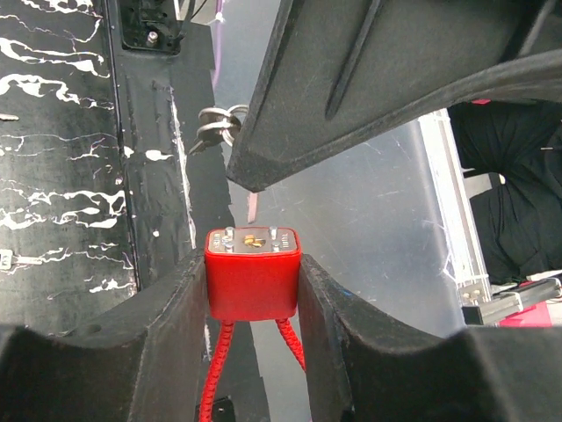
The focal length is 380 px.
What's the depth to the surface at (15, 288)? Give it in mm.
Roughly 331 mm.

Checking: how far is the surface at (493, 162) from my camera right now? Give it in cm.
97.1 cm from the camera.

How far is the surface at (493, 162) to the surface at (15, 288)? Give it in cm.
Around 102.1 cm, point to point.

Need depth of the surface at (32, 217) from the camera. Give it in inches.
The depth is 13.8 in.

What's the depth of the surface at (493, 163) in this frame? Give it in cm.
Looks like 97.1 cm.

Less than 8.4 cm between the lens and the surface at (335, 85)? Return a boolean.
False

